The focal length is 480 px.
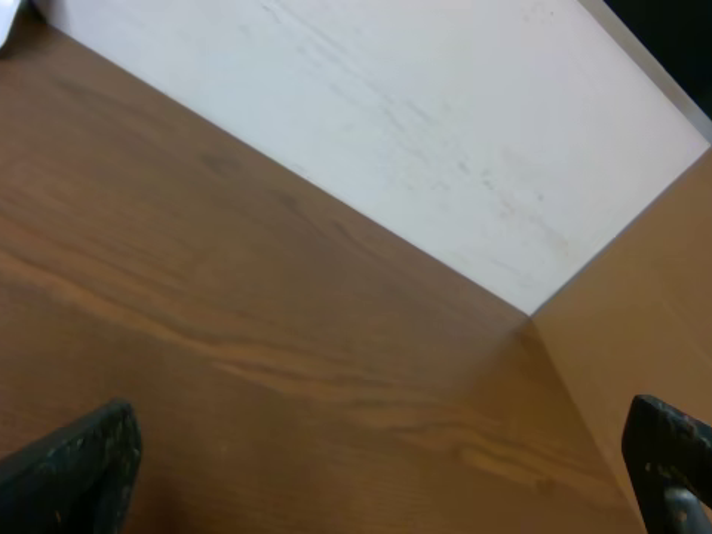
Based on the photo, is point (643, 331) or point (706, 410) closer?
point (706, 410)

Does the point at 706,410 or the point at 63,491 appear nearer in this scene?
the point at 63,491

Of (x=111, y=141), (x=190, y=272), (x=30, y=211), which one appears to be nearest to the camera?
(x=30, y=211)

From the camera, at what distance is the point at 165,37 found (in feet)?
1.690

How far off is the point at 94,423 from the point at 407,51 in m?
0.539

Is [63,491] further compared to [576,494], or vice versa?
[576,494]

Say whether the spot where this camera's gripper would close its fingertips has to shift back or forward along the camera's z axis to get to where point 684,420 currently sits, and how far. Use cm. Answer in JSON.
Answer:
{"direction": "back", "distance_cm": 1.8}

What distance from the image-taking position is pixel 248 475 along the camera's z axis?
26.7cm

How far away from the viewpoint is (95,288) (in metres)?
0.297

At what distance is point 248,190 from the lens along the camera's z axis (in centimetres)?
50.0

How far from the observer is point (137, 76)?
20.95 inches

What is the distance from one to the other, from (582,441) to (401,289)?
0.277 metres

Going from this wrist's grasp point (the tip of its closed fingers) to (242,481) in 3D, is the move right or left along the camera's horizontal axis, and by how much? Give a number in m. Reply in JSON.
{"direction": "left", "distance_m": 0.064}

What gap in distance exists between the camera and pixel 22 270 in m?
0.275

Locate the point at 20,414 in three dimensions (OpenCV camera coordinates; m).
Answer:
(-0.152, 0.067, 0.222)

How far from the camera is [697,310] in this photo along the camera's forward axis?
54.5 cm

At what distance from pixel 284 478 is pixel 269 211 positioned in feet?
0.934

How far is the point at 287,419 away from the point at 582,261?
57.4cm

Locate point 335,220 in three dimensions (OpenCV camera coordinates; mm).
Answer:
(-23, -56, 576)

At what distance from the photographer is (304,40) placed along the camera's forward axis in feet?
1.726

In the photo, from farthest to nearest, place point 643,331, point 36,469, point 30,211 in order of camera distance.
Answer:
point 643,331
point 30,211
point 36,469

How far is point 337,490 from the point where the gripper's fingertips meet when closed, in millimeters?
225

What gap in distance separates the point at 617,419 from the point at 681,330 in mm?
129

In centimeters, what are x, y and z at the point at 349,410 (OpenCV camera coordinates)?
(-0.5, 10.4, 35.2)

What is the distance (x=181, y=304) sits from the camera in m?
0.329

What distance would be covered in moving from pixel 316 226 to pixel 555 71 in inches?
13.38

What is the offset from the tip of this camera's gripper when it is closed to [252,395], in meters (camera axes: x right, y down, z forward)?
(-0.069, 0.047, 0.215)
